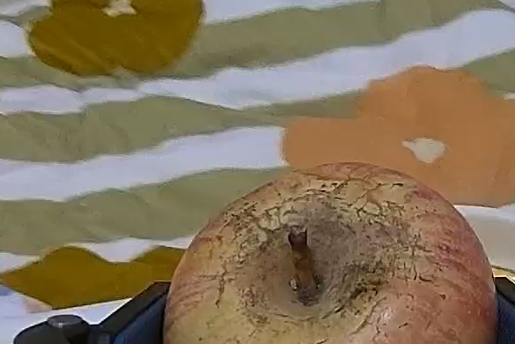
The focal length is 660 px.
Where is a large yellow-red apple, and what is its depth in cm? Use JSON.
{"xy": [333, 309], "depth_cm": 11.1}
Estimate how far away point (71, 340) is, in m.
0.103
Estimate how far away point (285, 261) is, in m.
0.120
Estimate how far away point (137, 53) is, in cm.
80.4
